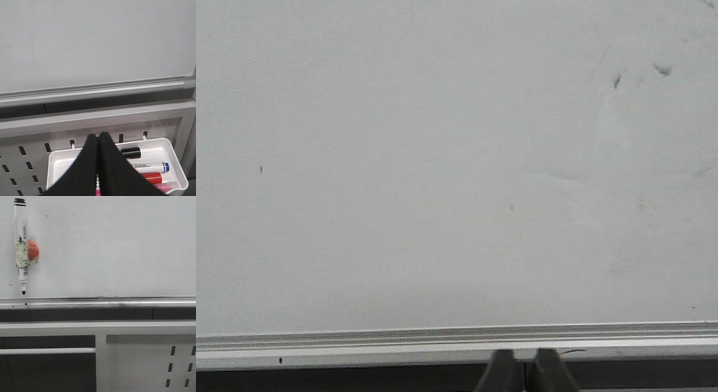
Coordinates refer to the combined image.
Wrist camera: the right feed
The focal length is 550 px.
the whiteboard @ (446, 155) alignment move from the gripper's centerline (mm; use signs: + is right and up): [-29, +24]
side shift to align with the ledge @ (668, 335) (mm; use signs: + is right): +68
depth of the whiteboard @ (446, 155) (mm): 216
